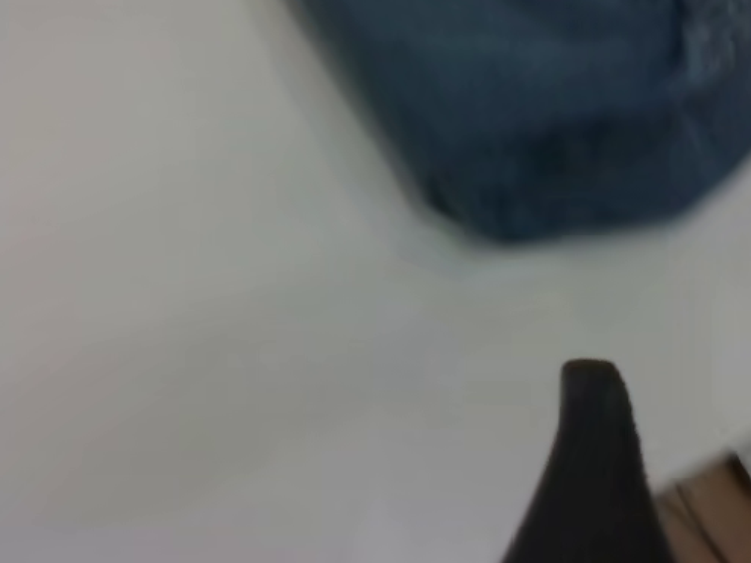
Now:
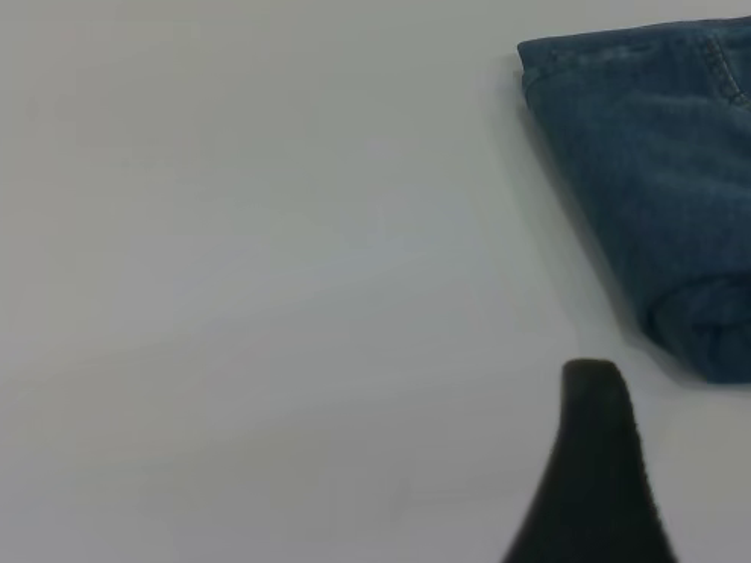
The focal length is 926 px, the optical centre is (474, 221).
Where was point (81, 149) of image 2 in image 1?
out of view
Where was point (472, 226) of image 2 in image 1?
[235, 112]
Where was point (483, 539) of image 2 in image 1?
[286, 440]
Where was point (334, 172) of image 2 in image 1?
[64, 65]
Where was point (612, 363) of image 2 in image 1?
[401, 240]
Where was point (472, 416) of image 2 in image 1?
[260, 317]
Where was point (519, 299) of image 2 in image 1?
[297, 186]
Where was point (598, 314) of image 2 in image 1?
[382, 191]
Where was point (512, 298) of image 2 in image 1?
[288, 185]
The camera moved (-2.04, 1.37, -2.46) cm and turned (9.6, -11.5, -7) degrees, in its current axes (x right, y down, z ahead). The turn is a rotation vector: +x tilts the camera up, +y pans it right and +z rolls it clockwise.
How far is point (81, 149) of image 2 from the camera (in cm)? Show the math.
Same point in image 1: out of view, so can't triangulate
Depth by eye ≈ 53.9 cm
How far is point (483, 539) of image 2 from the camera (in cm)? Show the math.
Same point in image 1: (286, 440)
Lens distortion: small
With the camera's turn undone = (286, 440) rotated by (-9.6, 11.5, 7) degrees = (434, 590)
Shift in y = 590 − 539 = 51 px
Pixels from centre = 590 − 221 = 369 px
Depth = (focal length × move down − pixels from centre × move ahead) / shift = (926 × 1.37 − 369 × (-2.46)) / 51 = (1268.62 − (-907.74)) / 51 = 2176.36 / 51 = 42.7 cm
